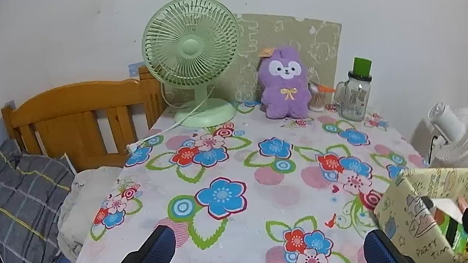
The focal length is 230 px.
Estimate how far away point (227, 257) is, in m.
0.271
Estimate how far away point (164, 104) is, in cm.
67.4
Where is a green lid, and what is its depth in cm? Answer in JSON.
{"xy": [361, 68], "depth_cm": 56.3}
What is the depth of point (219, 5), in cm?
38.2
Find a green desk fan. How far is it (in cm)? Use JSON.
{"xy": [190, 41], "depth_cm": 39.3}
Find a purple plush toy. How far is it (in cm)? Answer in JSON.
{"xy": [283, 75], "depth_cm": 58.7}
